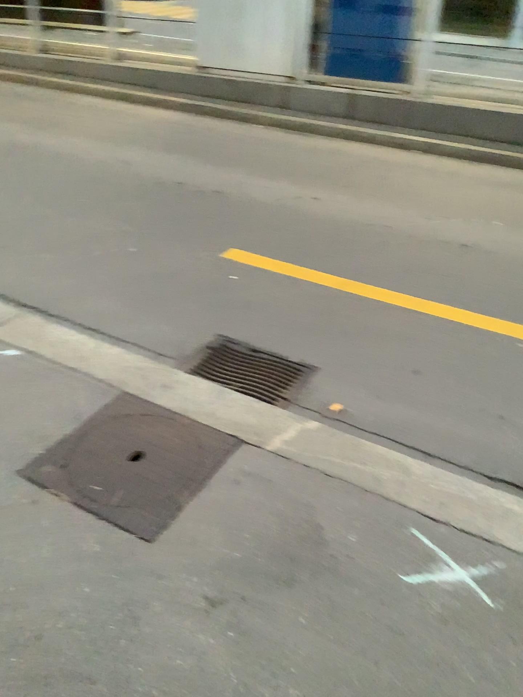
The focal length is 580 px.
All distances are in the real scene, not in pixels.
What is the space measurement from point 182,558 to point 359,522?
540 mm

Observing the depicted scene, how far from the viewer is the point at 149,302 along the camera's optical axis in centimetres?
305

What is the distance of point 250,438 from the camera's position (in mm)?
2049

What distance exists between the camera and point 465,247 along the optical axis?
3871 mm

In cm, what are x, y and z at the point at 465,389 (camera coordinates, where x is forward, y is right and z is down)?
(252, 90, 21)

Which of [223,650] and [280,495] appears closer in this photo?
[223,650]

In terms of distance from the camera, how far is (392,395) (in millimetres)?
2473

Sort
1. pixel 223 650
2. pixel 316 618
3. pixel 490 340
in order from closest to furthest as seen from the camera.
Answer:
pixel 223 650 < pixel 316 618 < pixel 490 340

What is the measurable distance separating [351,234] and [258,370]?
69.0 inches

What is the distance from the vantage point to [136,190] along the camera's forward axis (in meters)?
4.50

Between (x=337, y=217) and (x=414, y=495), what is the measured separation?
2.74 meters

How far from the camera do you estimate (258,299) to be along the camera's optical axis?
313cm

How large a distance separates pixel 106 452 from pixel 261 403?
626 millimetres

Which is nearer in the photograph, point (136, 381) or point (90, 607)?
point (90, 607)

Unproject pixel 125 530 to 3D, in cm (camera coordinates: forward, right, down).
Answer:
(165, -39, 54)

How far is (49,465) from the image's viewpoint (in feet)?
6.15

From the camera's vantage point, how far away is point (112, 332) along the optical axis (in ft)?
9.06

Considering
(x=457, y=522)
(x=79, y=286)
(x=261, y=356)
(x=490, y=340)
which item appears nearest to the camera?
(x=457, y=522)

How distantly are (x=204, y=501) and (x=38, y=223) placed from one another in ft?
9.47

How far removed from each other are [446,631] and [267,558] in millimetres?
491

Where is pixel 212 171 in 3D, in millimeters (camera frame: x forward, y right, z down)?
(4895, -406, -1437)

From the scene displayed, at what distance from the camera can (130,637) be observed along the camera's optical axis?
1.37 meters

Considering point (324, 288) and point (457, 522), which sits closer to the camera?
point (457, 522)
